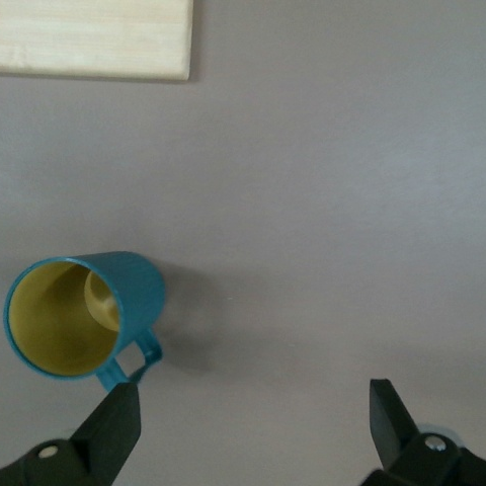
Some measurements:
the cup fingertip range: 231 millimetres
